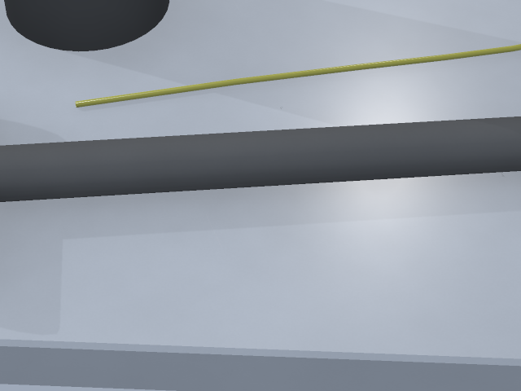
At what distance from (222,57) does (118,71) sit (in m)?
0.054

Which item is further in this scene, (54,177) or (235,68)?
(235,68)

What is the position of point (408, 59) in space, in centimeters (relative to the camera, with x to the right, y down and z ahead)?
(7.5, -6.9, 58.5)

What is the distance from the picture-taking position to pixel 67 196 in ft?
1.664

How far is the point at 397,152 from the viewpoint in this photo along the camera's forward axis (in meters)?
0.510

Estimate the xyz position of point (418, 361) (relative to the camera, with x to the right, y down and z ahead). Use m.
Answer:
(0.063, 0.066, 0.458)

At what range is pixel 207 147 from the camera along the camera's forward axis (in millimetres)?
505

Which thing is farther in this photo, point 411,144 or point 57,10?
point 57,10

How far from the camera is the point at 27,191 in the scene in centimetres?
50.1

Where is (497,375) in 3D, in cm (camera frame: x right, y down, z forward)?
(9.5, 7.2, 46.2)

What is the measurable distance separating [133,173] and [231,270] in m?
0.061

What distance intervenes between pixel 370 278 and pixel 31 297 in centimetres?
14.2

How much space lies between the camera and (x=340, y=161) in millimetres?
508

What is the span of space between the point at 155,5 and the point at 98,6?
3.6 centimetres

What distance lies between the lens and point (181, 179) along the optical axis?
505 mm

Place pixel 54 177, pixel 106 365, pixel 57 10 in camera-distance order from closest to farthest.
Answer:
pixel 106 365, pixel 54 177, pixel 57 10

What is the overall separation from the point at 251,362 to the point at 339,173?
0.324 feet

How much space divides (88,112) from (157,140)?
0.216ft

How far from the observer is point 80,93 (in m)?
0.568

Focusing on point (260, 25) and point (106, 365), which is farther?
point (260, 25)

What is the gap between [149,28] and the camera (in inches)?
23.72

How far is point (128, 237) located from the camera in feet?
1.642

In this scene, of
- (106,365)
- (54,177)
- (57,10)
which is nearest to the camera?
(106,365)
